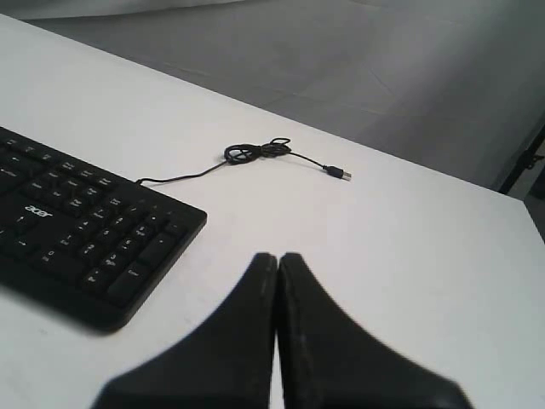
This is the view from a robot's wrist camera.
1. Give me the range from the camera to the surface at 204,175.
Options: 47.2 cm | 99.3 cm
47.2 cm
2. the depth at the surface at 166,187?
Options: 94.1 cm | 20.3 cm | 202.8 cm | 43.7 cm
43.7 cm
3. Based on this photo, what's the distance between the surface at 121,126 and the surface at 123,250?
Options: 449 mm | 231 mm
231 mm
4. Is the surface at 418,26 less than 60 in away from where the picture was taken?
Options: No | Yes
Yes
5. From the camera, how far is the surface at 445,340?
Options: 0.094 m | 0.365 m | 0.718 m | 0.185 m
0.365 m
